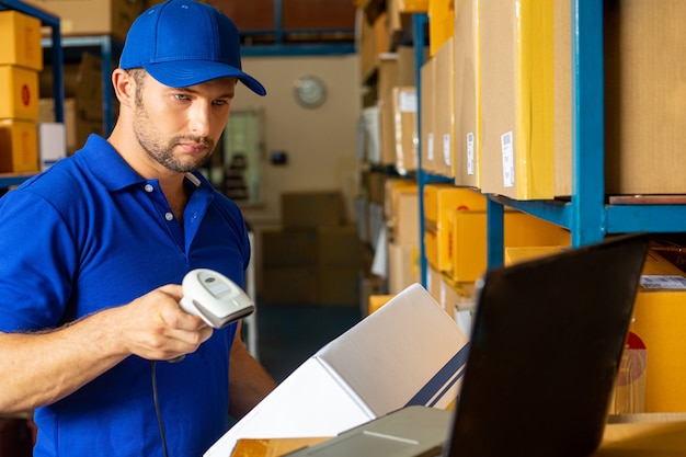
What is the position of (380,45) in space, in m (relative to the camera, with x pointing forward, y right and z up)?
(4.89, 0.23, 1.10)

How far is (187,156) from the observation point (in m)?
1.63

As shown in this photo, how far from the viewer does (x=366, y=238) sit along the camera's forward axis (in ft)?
20.8

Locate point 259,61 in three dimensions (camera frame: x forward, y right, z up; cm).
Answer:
(855, -89, 176)

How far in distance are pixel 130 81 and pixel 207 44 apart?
0.20m

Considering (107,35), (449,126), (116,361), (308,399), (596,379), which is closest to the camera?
(596,379)

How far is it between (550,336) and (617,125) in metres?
0.51

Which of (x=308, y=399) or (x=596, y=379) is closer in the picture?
(x=596, y=379)

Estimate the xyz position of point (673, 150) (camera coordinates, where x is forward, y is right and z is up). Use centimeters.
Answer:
(117, 48, 11)

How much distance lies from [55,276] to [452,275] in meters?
1.46

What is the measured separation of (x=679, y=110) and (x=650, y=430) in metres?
0.46

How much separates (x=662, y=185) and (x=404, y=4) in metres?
2.34

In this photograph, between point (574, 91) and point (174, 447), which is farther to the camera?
point (174, 447)

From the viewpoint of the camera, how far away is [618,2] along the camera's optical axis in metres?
1.17

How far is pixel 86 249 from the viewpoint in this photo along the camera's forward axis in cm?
150

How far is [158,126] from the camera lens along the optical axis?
162cm

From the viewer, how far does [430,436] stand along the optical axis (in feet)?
3.08

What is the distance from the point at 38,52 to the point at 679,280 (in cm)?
306

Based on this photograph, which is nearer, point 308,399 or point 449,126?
point 308,399

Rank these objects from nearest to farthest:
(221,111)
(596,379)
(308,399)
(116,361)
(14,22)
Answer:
1. (596,379)
2. (308,399)
3. (116,361)
4. (221,111)
5. (14,22)

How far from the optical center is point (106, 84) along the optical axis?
448cm

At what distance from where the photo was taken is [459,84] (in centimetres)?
202

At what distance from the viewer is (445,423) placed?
0.99m
